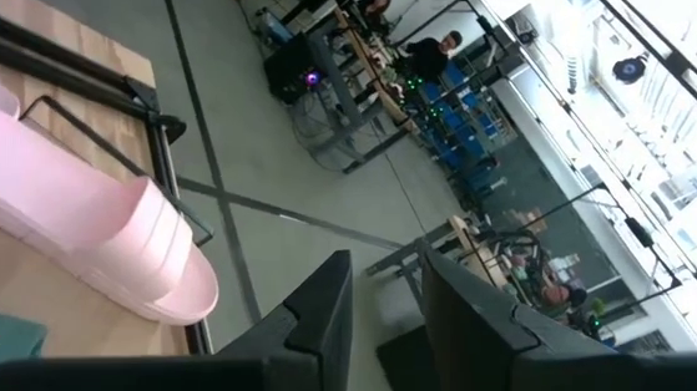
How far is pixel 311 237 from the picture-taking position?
284.1 centimetres

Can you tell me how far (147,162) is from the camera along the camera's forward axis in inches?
26.81

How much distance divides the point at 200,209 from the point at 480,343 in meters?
2.165

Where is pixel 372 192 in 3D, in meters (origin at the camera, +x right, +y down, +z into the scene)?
(0.253, -0.033, 4.312)

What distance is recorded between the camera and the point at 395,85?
3682mm

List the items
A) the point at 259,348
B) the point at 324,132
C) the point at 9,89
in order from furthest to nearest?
the point at 324,132
the point at 9,89
the point at 259,348

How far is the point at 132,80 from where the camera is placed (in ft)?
2.389

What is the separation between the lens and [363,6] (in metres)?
3.876

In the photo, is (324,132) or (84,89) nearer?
(84,89)

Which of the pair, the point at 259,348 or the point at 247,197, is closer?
the point at 259,348

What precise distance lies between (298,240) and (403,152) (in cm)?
310.4

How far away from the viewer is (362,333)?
271.7cm

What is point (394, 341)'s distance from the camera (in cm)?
269.5

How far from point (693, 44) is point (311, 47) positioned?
9.060ft

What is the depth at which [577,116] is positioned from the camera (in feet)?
15.319

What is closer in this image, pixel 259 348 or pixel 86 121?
pixel 259 348

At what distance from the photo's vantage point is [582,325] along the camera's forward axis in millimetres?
2920

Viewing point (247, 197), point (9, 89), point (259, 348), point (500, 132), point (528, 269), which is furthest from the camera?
point (500, 132)

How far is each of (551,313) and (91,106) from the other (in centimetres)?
299.2

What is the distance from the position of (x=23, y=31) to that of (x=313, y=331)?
0.750 m

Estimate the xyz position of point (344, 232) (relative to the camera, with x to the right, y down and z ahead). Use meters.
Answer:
(-0.028, 0.300, 3.338)

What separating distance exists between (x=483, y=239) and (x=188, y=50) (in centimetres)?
255.6

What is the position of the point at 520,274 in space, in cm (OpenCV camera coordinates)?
(125.1, 57.5, 292.0)
